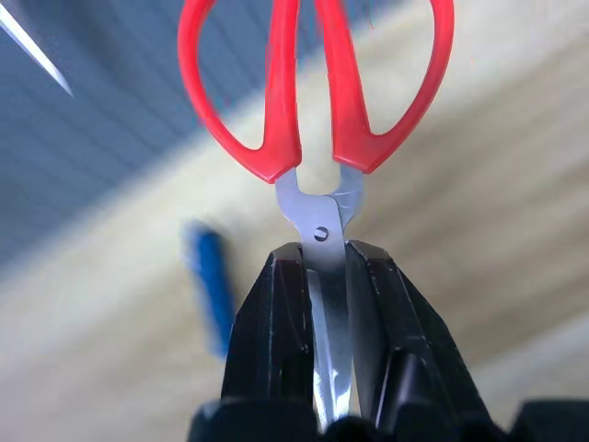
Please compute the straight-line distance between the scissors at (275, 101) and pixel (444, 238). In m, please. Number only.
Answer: 0.134
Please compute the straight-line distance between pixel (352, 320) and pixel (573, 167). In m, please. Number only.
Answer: 0.162
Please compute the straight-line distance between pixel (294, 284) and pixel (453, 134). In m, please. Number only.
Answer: 0.179
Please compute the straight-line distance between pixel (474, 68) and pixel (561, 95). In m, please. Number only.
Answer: 0.052
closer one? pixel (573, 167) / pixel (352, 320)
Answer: pixel (352, 320)
